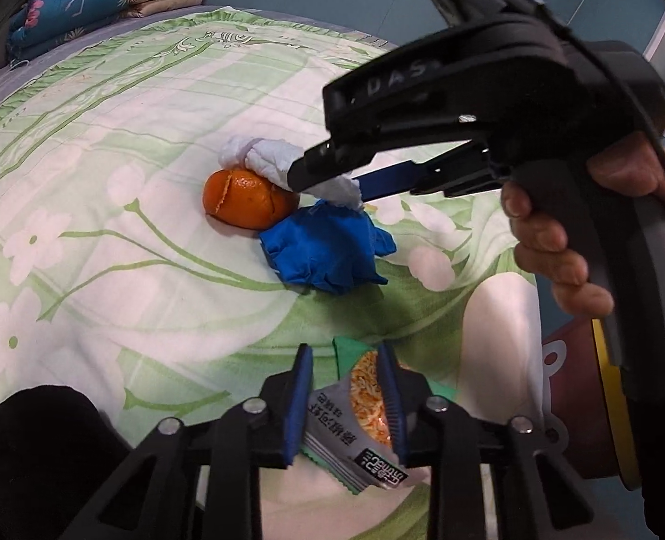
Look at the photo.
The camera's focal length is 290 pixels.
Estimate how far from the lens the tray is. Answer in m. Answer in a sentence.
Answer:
The camera can't see the tray from here.
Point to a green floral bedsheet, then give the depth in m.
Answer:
<112, 160>, 0.188 m
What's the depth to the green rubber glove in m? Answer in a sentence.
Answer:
I don't see the green rubber glove anywhere in the frame.
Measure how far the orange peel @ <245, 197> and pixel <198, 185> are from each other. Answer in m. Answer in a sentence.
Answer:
It's about 0.062 m.
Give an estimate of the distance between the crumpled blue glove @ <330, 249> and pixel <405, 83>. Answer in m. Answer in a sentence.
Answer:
They're about 0.105 m apart.
